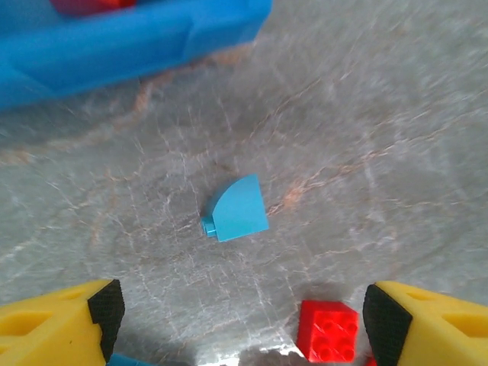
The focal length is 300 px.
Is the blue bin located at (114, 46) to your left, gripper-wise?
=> yep
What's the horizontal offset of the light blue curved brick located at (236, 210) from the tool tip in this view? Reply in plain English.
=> In the left-right direction, the light blue curved brick located at (236, 210) is displaced from the claw by 0.4 cm left.
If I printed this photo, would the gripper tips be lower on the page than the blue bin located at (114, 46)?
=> Yep.
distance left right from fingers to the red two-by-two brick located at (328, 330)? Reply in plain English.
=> With respect to the gripper tips, the lateral displacement of the red two-by-two brick located at (328, 330) is 5.3 cm right.
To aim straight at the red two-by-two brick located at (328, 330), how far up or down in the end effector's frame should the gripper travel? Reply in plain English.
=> To bring the jaws onto the red two-by-two brick located at (328, 330) vertically in the wrist view, the gripper should travel 9.1 cm down.
